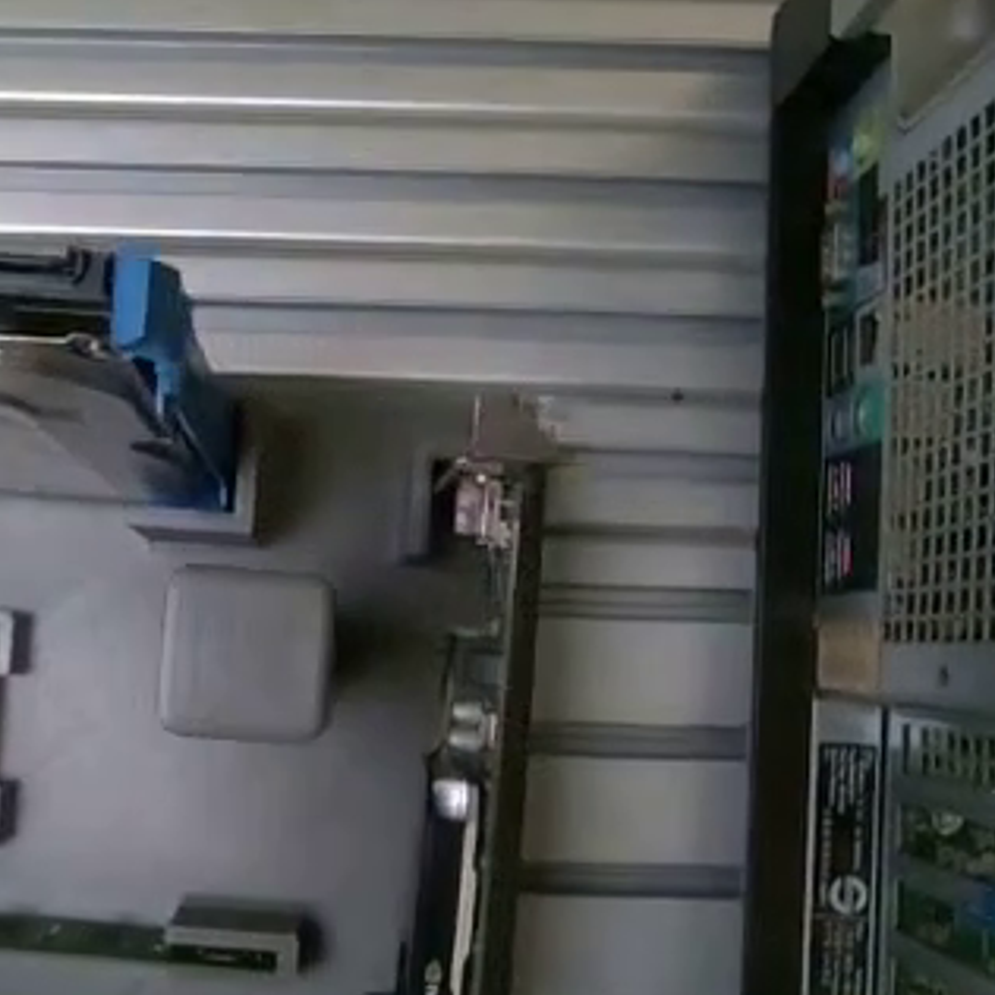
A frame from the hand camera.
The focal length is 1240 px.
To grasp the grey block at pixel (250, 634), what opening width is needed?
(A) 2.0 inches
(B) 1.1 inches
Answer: (B) 1.1 inches
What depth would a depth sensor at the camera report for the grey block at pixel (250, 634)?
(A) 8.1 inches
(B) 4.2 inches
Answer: (A) 8.1 inches
